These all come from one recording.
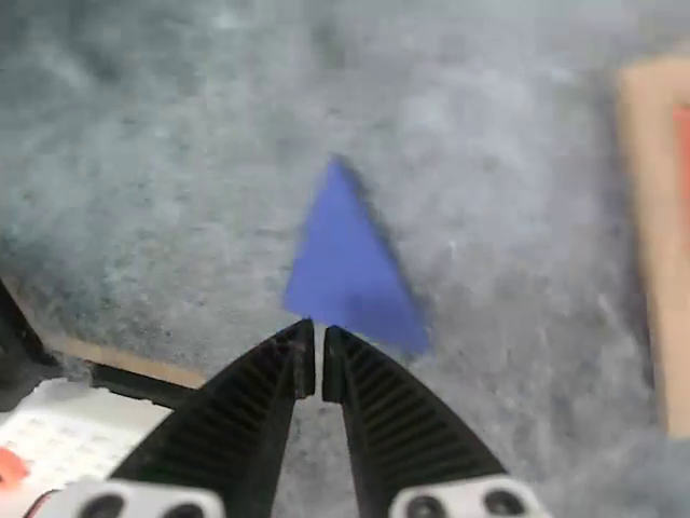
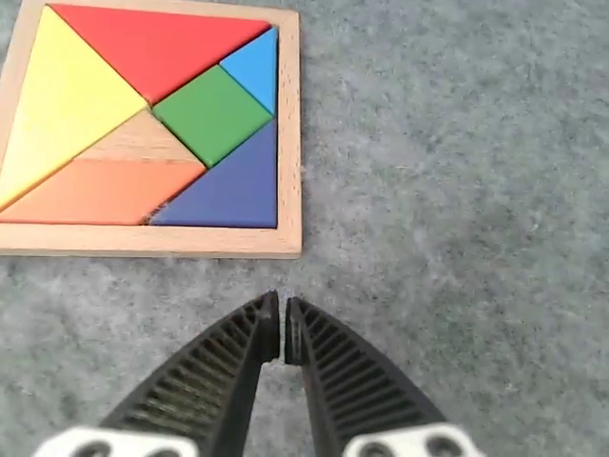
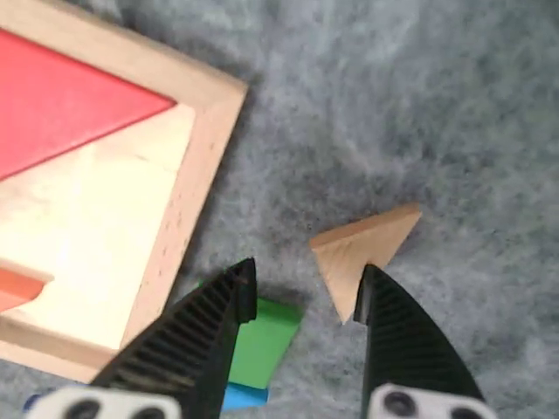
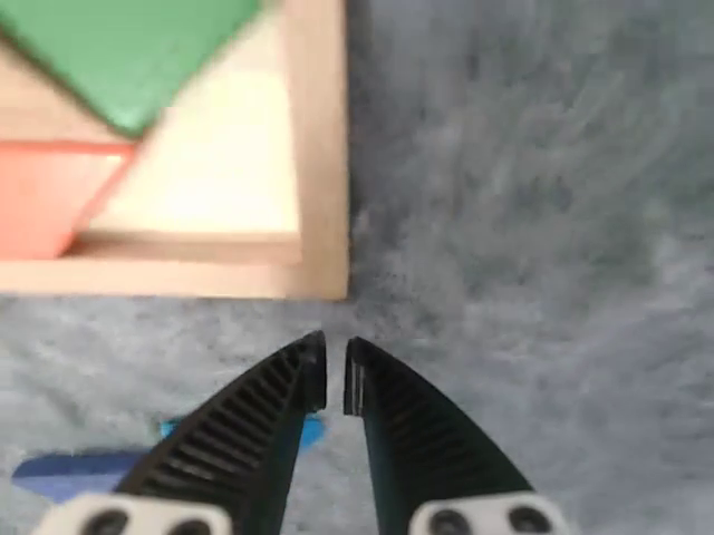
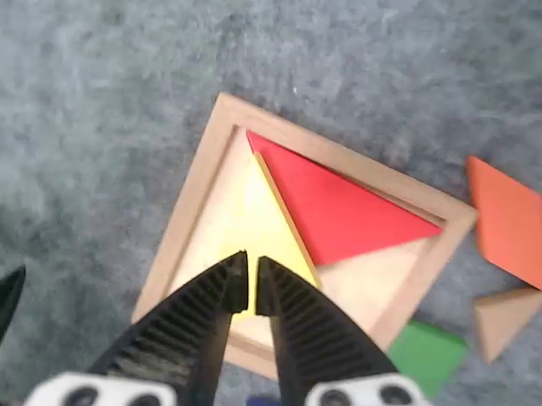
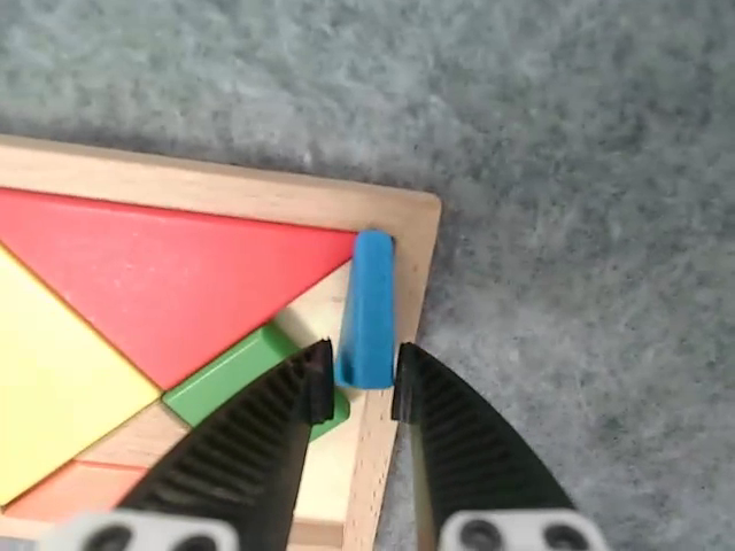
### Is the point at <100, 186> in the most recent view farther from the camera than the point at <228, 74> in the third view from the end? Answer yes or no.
Yes

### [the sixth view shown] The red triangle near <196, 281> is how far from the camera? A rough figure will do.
About 13 cm

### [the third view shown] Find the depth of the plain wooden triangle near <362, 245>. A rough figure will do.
About 12 cm

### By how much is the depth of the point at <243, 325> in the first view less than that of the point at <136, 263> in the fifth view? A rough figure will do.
4 cm

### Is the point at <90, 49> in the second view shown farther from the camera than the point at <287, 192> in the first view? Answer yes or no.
Yes

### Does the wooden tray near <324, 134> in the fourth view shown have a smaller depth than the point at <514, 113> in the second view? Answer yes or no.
Yes

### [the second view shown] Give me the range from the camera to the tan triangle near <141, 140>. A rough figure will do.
About 18 cm

